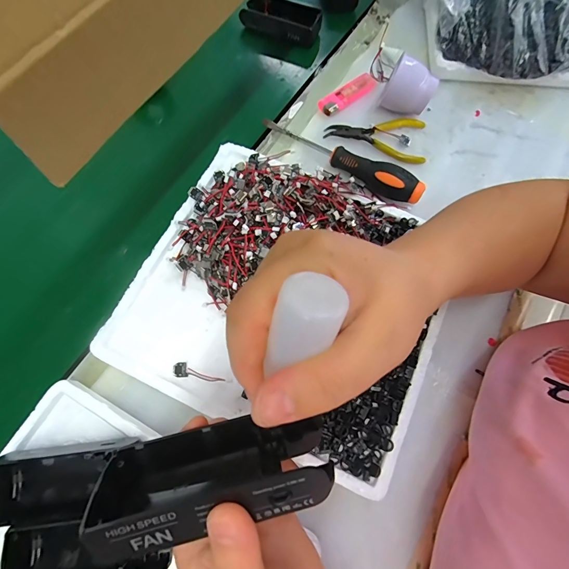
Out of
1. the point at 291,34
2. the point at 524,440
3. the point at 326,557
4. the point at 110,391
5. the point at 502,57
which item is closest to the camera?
the point at 524,440

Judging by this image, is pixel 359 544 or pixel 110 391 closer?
pixel 359 544

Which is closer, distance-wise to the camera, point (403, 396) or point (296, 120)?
point (403, 396)

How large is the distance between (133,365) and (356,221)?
0.246m

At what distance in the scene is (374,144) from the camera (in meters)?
0.378

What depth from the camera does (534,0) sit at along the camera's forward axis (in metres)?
0.352

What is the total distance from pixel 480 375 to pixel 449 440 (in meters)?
0.068

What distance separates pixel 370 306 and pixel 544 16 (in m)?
0.468

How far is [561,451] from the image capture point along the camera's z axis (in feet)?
0.587

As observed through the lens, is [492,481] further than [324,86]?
No

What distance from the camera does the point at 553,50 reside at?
0.371 meters

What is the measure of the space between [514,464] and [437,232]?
0.148m

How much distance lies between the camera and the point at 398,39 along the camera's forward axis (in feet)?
1.423

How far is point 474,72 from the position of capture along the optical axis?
0.398 m

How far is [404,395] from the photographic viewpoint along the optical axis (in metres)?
0.277

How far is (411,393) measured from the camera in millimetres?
276

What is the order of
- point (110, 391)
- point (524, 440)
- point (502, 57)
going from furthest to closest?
point (502, 57) → point (110, 391) → point (524, 440)

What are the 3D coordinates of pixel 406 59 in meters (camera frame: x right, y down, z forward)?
(0.130, -0.240, 0.348)

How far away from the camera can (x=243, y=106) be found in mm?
512

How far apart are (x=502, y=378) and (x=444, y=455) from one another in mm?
96

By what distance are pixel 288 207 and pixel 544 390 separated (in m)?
0.228

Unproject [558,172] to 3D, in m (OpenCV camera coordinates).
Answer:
(0.325, -0.133, 0.387)

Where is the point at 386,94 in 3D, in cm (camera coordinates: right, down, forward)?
(11.8, -22.0, 37.8)
